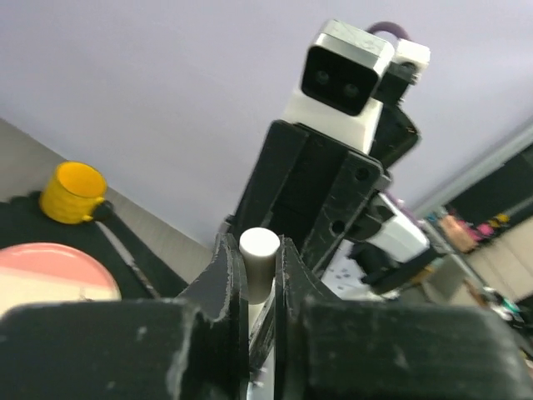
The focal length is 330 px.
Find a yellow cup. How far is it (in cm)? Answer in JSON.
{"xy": [73, 192], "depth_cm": 56.3}
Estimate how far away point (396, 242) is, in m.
0.451
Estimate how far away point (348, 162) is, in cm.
18.4
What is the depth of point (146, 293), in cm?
61.6
